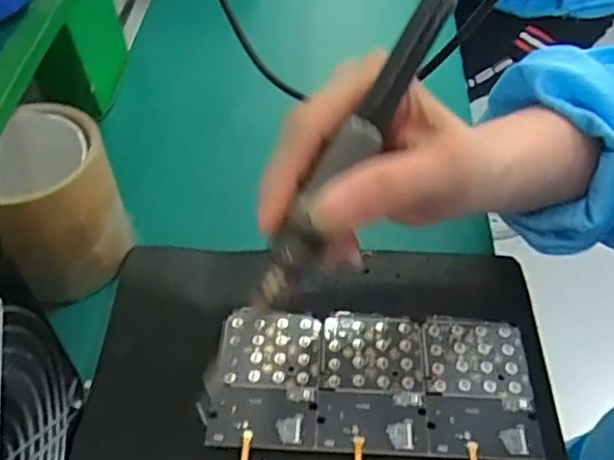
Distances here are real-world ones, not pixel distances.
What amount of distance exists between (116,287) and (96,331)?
2.9cm

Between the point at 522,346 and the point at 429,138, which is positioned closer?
the point at 429,138

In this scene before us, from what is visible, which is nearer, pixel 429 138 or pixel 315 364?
pixel 429 138

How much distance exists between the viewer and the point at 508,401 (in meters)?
0.32

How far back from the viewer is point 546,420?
31.6 centimetres

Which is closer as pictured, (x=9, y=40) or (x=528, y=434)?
(x=528, y=434)

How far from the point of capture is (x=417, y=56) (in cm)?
23.4

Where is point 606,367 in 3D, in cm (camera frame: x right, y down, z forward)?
(54.4, 25.0, 113.2)

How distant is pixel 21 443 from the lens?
259mm

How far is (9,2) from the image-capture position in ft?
1.29

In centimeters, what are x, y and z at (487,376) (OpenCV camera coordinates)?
(9.6, 7.8, 32.8)

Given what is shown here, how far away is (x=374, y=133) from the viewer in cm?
22.5

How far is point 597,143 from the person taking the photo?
1.057 feet

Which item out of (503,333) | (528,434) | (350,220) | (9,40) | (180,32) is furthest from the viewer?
(180,32)

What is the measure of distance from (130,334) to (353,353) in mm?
126

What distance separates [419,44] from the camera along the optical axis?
230 millimetres

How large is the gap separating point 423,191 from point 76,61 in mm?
334

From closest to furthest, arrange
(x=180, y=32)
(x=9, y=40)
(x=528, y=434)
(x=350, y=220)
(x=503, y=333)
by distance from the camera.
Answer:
(x=350, y=220) < (x=528, y=434) < (x=503, y=333) < (x=9, y=40) < (x=180, y=32)

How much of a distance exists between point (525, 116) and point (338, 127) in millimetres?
146

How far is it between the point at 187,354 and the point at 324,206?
0.535ft

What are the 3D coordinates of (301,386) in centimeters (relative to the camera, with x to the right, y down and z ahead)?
(-0.3, 8.3, 32.5)

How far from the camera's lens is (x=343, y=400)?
12.59 inches
